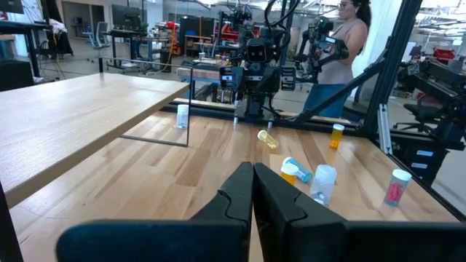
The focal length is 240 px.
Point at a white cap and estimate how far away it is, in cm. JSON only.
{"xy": [325, 173], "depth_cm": 37.7}
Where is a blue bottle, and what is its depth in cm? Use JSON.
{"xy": [304, 175], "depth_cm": 45.7}
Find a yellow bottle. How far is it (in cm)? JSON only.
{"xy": [264, 137], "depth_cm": 61.4}
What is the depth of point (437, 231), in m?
0.04
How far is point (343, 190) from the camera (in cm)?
44.7
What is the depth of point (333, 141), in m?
0.63
